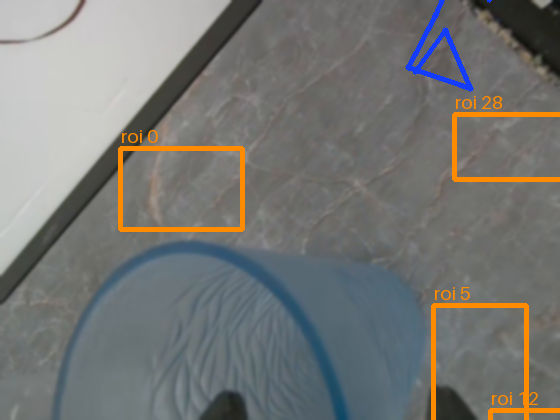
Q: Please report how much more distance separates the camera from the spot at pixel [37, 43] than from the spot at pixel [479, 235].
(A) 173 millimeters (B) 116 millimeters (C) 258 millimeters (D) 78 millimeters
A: (D) 78 millimeters
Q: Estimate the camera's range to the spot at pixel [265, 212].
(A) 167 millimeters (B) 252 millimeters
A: (B) 252 millimeters
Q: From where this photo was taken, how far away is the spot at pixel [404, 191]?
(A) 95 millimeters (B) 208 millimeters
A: (B) 208 millimeters
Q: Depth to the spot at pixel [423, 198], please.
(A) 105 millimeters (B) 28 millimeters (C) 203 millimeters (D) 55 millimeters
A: (C) 203 millimeters
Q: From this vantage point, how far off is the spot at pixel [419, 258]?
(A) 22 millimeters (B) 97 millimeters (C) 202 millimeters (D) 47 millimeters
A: (C) 202 millimeters
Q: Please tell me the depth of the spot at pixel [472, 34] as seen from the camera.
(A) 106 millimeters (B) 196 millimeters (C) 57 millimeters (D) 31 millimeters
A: (B) 196 millimeters
